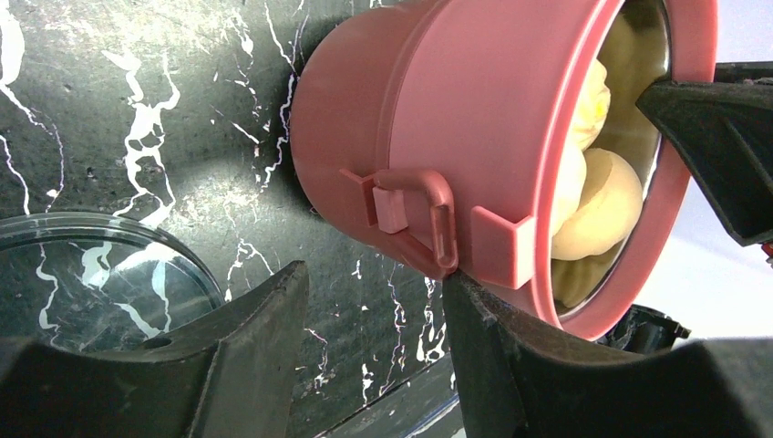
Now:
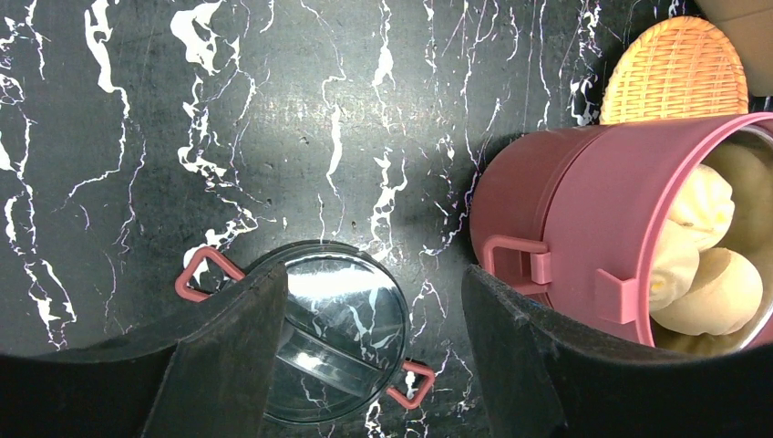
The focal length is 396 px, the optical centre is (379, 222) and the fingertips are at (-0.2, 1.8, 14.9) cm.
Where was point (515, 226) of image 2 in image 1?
[353, 150]
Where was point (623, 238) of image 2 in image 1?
[510, 158]
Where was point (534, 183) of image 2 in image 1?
[372, 83]
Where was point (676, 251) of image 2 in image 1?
[565, 164]
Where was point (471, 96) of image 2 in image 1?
out of view
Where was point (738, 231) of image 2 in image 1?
[608, 124]
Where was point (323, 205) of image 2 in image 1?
[9, 145]
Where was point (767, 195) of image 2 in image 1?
[631, 76]
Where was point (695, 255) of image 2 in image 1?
[583, 165]
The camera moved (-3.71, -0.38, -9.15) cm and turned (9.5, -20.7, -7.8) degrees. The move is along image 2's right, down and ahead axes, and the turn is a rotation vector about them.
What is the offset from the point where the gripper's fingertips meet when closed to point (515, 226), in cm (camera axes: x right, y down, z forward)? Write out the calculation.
In image 1: (353, 150)
Lens distortion: small, but the point shifts too little to triangulate reliably
Depth by eye ≈ 25.1 cm
Right of the camera = (x − centre x) × depth / focal length = (515 − 379) × 25.1 / 396 = 8.6 cm
Down from the camera = (y − centre y) × depth / focal length = (226 − 222) × 25.1 / 396 = 0.3 cm
From the fingertips = (right, down, depth) − fingertips = (8.6, 0.3, 25.1) − (-0.2, 1.8, 14.9) = (8.8, -1.5, 10.2) cm
Between the fingers? no
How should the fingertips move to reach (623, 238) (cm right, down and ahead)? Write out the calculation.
In image 1: (510, 158)
Lens distortion: small
With the camera's turn undone = (510, 158) rotated by (-9.5, 20.7, 7.8) degrees = (702, 251)
Parallax in x = 702 − 623 = 79 px
Pixels from centre = 702 − 379 = 323 px
Depth = (focal length × move right − pixels from centre × move ahead) / parallax = (396 × (-3.71) − 323 × (-9.15)) / 79 = (-1469.16 − (-2955.45)) / 79 = 1486.29 / 79 = 18.8 cm
Right of the camera ≈ 11.7 cm
Down from the camera ≈ 0.8 cm
From the fingertips = (right, down, depth) − fingertips = (11.7, 0.8, 18.8) − (-0.2, 1.8, 14.9) = (11.9, -1.0, 3.9) cm
Between the fingers? no
